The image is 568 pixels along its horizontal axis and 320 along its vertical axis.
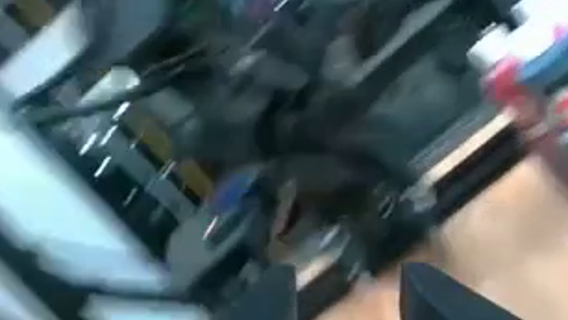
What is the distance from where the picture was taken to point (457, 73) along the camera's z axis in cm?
386.0

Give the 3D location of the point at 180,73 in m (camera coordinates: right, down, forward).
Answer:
(-0.069, -0.058, 0.406)

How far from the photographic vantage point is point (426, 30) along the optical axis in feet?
3.731

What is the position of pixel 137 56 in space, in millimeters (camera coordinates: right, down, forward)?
(-90, -64, 375)

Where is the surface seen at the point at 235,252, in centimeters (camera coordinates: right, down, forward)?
(-8.7, 17.1, 110.4)

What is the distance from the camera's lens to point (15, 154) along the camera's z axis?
347.4 centimetres

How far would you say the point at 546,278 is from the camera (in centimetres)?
48.2

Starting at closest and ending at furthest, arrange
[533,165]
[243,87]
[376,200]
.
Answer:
[243,87]
[533,165]
[376,200]

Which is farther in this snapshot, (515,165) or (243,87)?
(515,165)

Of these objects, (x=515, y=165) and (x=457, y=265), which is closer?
(x=457, y=265)

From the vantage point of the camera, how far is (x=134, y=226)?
3625 mm

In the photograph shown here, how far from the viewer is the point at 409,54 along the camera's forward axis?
1138 mm

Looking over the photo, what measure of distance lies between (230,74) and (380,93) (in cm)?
75.8

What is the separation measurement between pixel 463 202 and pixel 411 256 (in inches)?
3.59

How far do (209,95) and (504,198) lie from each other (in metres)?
0.382

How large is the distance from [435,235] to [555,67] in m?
0.282

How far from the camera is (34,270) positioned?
2.322 feet

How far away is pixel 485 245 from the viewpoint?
594 millimetres

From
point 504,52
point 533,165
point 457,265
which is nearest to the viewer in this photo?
point 504,52

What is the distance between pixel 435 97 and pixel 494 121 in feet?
10.449

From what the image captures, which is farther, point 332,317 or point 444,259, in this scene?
point 332,317

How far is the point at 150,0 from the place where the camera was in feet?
1.252

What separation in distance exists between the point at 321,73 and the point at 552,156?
8.46 inches
